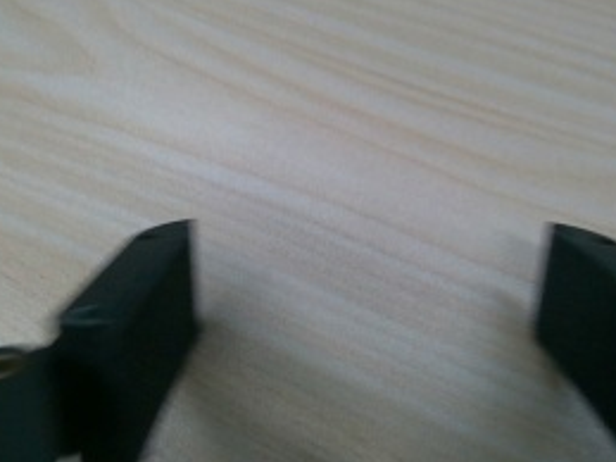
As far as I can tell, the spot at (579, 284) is 0.076 meters from the camera.
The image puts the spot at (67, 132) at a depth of 0.132 meters.
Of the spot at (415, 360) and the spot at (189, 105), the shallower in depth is the spot at (415, 360).
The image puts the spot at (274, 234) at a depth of 0.117 meters.
